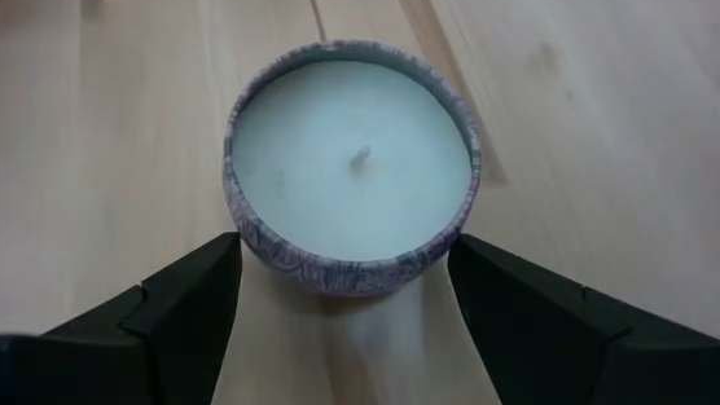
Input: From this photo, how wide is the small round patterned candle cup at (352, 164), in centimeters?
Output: It measures about 5.8 centimeters.
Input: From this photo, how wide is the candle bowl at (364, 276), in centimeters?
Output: It measures about 5.8 centimeters.
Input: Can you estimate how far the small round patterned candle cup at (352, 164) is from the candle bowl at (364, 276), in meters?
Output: About 0.026 meters apart.
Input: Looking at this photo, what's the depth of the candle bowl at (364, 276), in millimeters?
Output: About 87 millimeters from the camera.
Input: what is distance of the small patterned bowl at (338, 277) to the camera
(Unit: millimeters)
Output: Around 88 millimeters.
